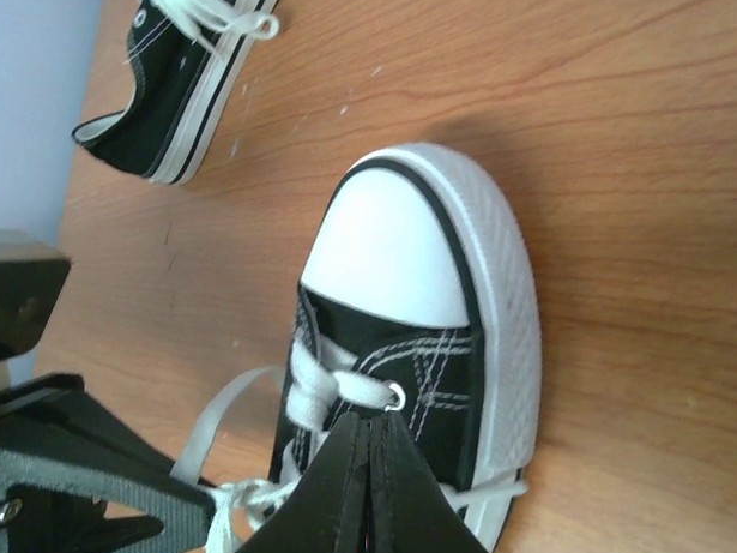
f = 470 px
Question: Report the depth value at point [35, 353]. Tell me briefly.
Answer: 578 mm or so.

Question: 300 mm: is point [49, 419] farther than that from the camera?
Answer: No

Question: So which is further, point [467, 425] or point [282, 97]? Tell me briefly.
Answer: That's point [282, 97].

Question: what is distance between point [445, 91] and point [188, 215]
Tell me briefly.
Answer: The distance is about 215 mm.

Question: Depth estimate for point [470, 102], please. Tell me briefly.
Answer: 173 mm or so.

Question: Measure the straight-line distance from point [470, 102] to point [49, 419]. Tell me briefly.
Answer: It comes to 195 mm.

Question: For point [445, 91] and point [188, 215], whose distance to the camera is larger? Tell me briefly.
Answer: point [188, 215]

